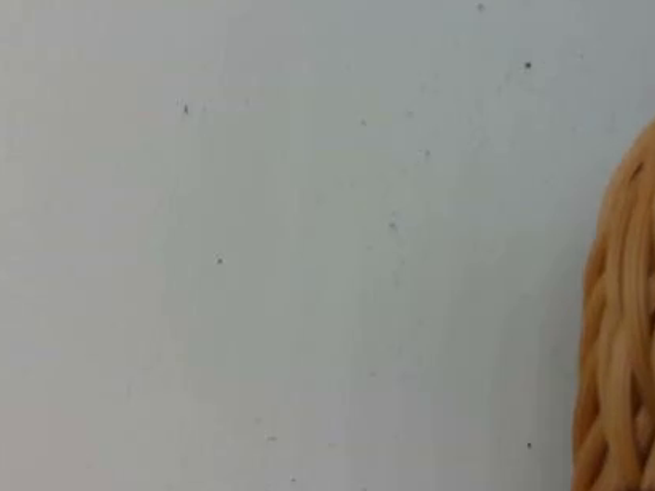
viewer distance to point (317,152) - 18.4 cm
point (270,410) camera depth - 18.2 cm
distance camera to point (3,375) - 16.5 cm
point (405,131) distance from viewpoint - 19.0 cm
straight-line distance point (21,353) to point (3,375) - 0.5 cm
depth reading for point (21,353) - 16.7 cm
